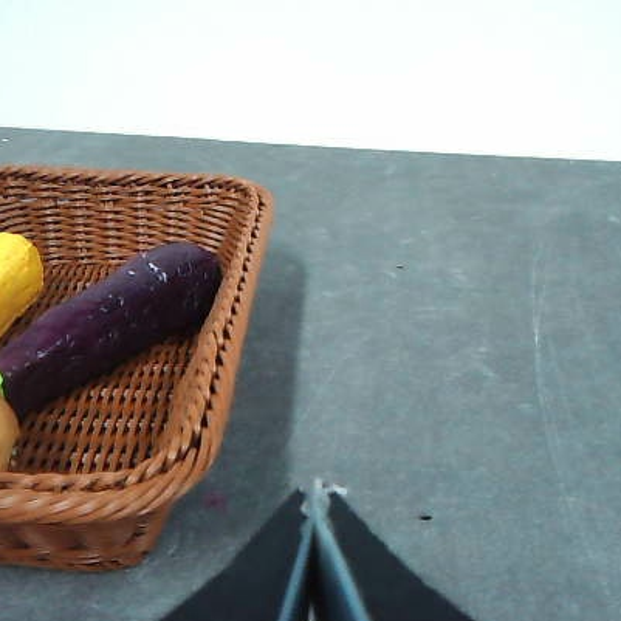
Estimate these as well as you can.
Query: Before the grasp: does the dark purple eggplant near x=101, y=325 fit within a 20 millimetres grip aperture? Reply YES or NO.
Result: NO
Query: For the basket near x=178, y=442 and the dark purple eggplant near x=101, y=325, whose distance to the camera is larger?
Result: The dark purple eggplant
